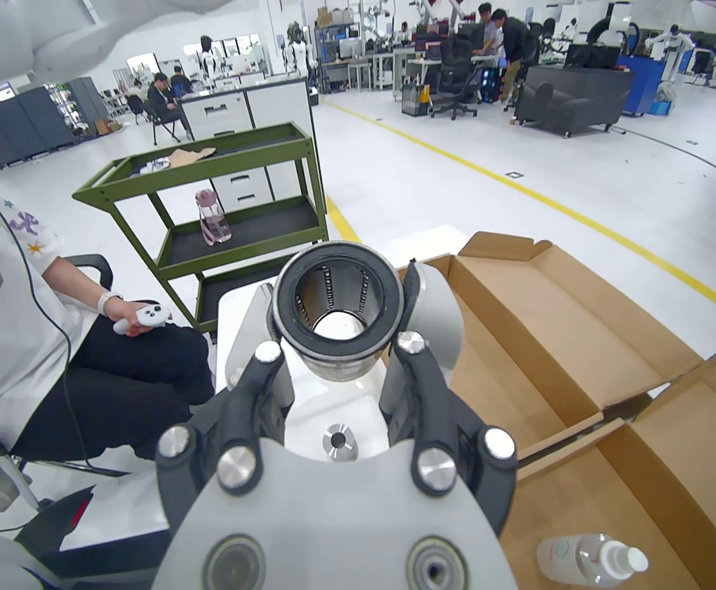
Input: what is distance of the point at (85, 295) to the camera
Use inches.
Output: 23.0 in
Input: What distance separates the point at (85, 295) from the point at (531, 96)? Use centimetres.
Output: 396.2 cm
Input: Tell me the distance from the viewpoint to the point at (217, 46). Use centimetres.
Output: 429.4 cm
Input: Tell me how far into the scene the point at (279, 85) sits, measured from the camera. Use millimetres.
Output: 1412 mm
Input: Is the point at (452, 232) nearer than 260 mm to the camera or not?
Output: No
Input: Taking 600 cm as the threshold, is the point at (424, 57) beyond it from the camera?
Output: No
